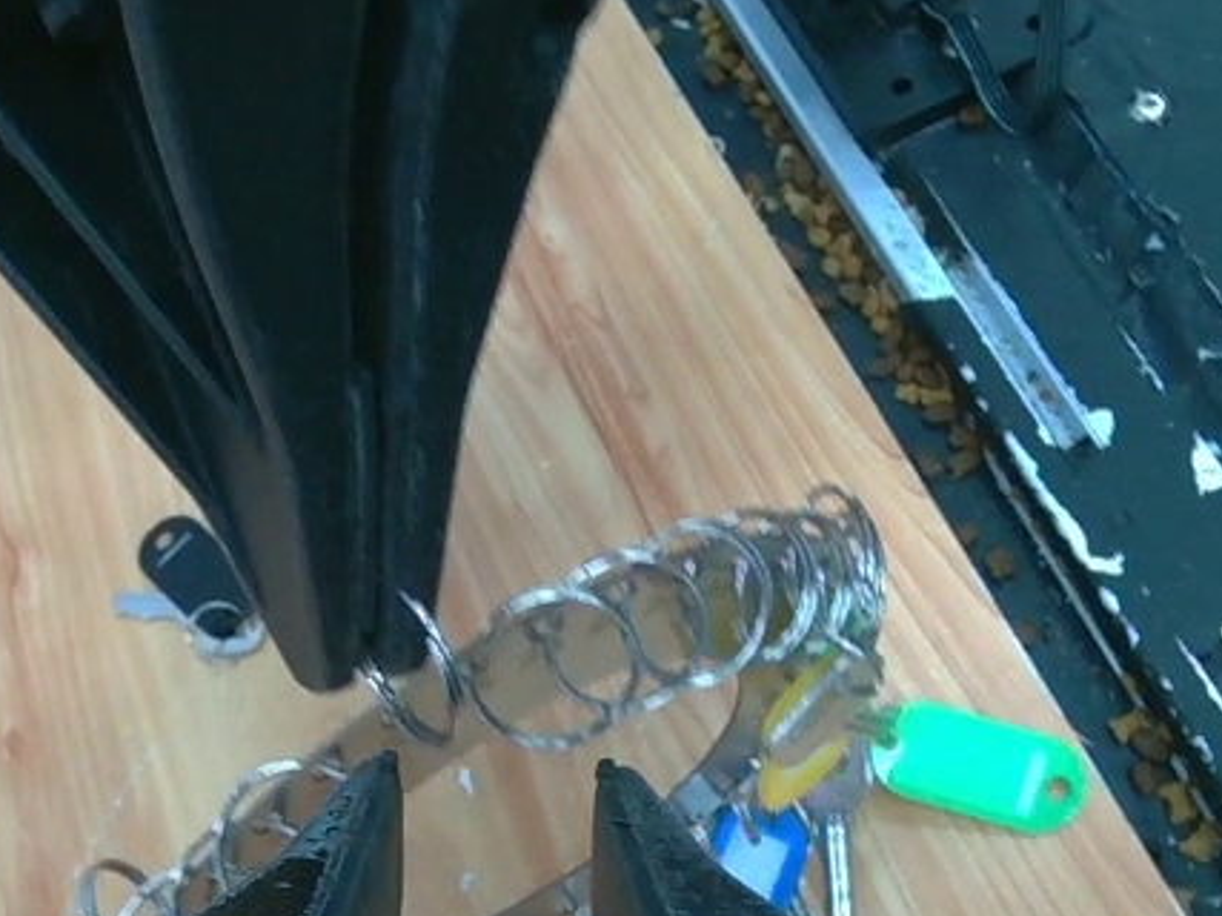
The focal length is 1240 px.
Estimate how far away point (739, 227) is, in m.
0.36
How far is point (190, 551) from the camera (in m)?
0.37
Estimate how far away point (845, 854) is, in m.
0.28
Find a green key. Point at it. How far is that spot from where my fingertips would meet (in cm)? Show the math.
Where the fingertips would meet: pixel (496, 789), depth ≈ 14.9 cm
Green key: pixel (954, 759), depth ≈ 27.6 cm
Ahead = object depth - fingertip depth = 27.6 - 14.9 = 12.7 cm
Right of the fingertips ≈ 10.1 cm
Down from the fingertips ≈ 0.8 cm
Distance = sqrt(ahead^2 + right^2 + down^2) = sqrt(12.7^2 + 10.1^2 + 0.8^2) = 16.2 cm
